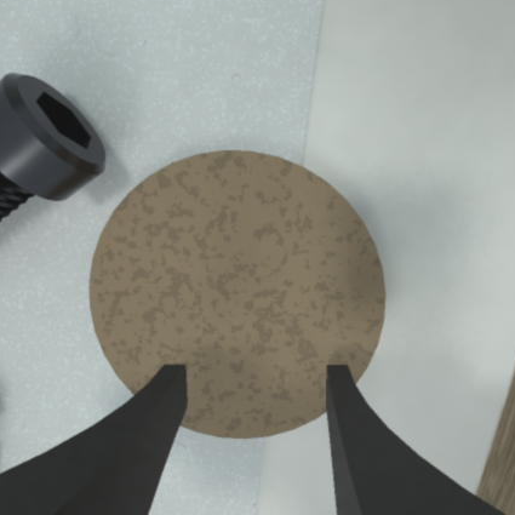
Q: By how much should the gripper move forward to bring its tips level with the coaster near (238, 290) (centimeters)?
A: approx. 2.3 centimeters
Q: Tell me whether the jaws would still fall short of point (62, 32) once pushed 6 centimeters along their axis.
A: no
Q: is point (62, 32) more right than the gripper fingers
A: no
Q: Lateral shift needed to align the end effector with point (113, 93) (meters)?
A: left 0.043 meters
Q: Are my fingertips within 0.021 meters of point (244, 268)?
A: no
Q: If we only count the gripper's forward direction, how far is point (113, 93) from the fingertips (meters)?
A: approx. 0.029 meters
